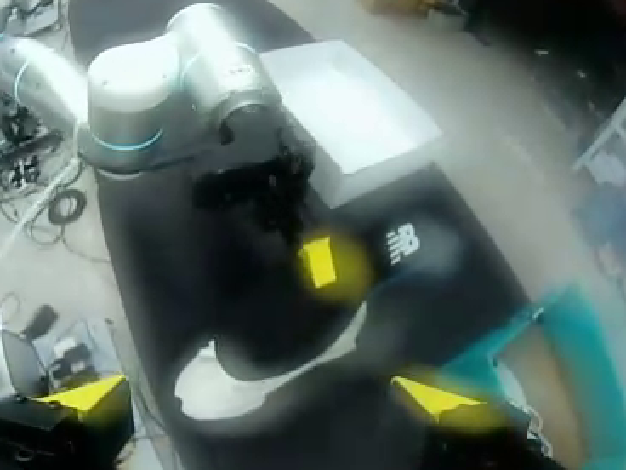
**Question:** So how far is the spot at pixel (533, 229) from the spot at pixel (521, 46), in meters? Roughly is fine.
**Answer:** 2.84m

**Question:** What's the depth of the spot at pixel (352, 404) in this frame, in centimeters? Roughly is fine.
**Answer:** 51cm

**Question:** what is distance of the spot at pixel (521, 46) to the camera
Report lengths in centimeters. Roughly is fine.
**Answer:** 331cm

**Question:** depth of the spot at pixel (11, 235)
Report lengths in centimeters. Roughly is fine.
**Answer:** 125cm

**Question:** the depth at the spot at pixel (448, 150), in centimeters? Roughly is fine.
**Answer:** 209cm

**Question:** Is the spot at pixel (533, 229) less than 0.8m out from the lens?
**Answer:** No

